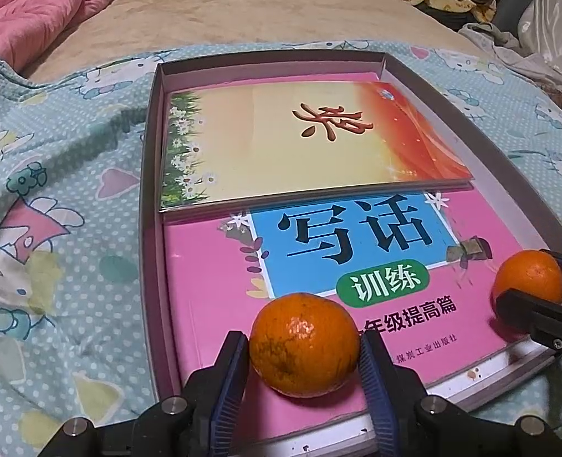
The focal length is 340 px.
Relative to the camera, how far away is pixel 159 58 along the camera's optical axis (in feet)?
1.087

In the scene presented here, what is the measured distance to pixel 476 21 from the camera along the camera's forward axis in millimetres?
1235

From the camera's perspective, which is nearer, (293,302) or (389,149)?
(293,302)

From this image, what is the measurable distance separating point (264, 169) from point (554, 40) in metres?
1.777

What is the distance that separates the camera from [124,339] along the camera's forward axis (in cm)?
13.5

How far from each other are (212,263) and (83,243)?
2.80 inches

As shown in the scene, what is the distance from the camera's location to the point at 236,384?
0.094m

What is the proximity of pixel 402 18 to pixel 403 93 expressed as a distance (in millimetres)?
445

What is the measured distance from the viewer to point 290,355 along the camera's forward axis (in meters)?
0.102

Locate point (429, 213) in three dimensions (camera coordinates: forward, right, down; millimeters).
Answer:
(197, 92, -10)

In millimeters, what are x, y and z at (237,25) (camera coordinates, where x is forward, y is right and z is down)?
(445, -70, -306)

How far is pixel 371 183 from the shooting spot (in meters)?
0.198

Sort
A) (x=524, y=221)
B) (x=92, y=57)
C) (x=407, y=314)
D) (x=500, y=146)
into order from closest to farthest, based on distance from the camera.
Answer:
(x=407, y=314)
(x=524, y=221)
(x=500, y=146)
(x=92, y=57)

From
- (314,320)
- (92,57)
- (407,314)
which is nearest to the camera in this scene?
(314,320)

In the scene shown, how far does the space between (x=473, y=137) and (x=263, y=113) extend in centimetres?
16.2

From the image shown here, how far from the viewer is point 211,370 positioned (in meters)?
0.093

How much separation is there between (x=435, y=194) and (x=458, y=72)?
28.1 cm

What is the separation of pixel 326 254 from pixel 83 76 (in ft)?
1.113

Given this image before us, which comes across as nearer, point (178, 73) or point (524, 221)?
point (524, 221)

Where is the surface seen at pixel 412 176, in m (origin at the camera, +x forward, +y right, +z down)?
(0.205, 0.083, -0.035)

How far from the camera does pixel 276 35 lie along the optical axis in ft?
1.356

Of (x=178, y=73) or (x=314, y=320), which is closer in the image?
(x=314, y=320)

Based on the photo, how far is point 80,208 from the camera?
179 millimetres
